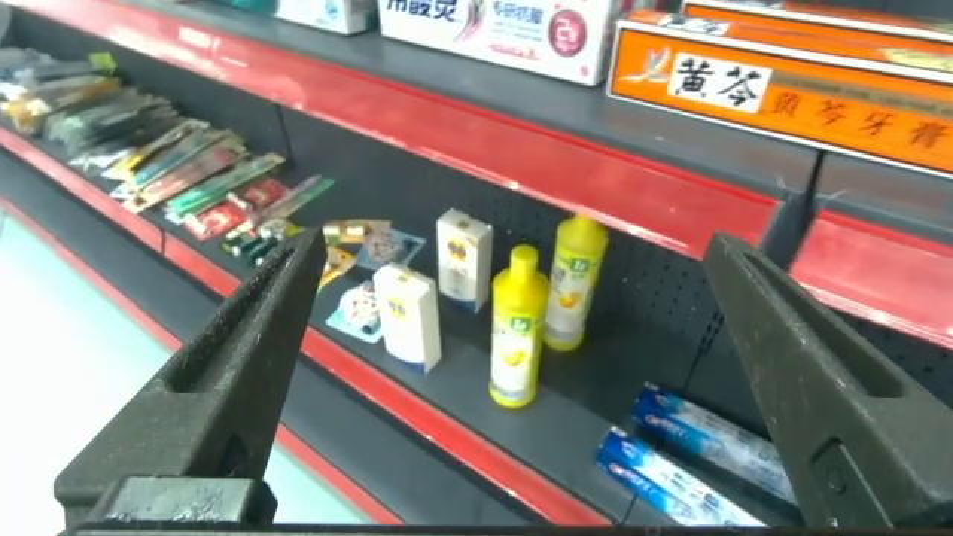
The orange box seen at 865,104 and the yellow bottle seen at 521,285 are 30 cm apart.
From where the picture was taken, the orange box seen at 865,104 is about 25 cm away.
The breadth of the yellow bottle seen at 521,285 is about 5 cm.
